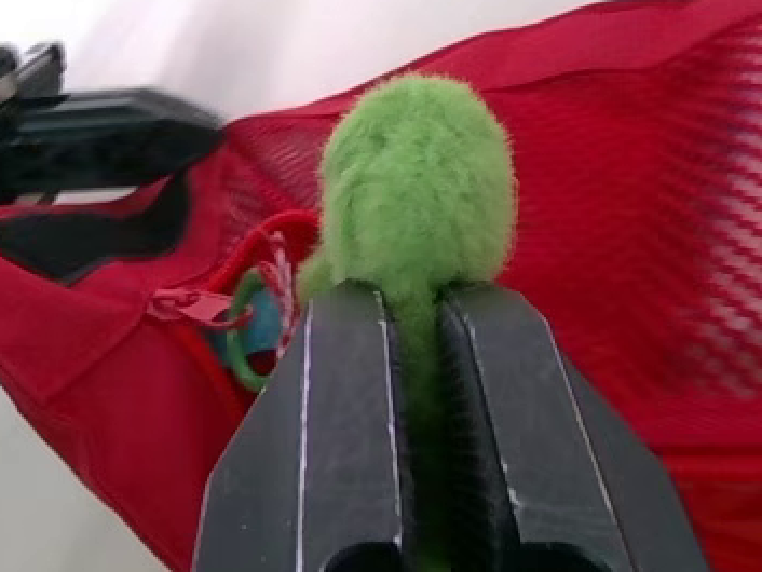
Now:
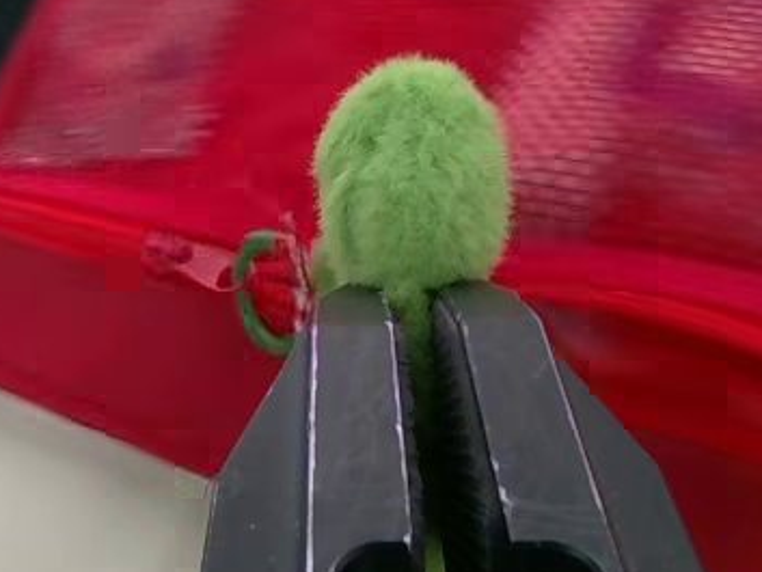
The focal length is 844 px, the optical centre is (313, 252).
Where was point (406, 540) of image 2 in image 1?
on the gripper
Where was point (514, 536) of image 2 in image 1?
on the gripper
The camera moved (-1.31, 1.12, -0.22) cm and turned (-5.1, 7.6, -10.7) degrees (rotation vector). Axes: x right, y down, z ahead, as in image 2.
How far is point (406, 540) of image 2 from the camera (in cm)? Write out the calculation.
Match in image 1: it moves with the camera, so can't triangulate
Depth ≈ 5.8 cm
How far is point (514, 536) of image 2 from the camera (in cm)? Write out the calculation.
Match in image 1: it moves with the camera, so can't triangulate
Depth ≈ 5.8 cm
